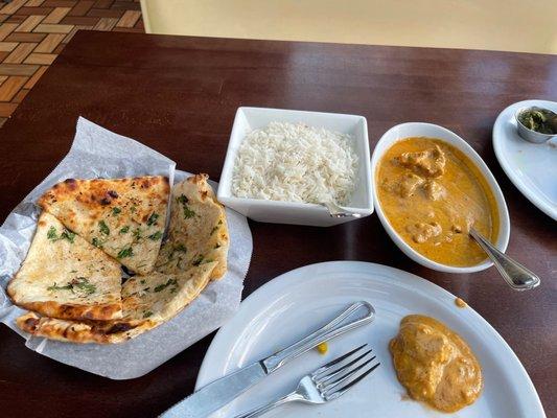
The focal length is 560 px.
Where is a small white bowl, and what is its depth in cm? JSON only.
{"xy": [292, 207], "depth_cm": 54.0}
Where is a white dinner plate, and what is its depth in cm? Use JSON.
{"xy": [528, 159], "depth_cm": 65.6}
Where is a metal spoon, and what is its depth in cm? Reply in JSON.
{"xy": [507, 265], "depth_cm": 51.0}
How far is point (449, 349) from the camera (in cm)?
48.5
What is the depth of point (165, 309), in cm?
48.6
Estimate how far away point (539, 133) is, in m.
0.668
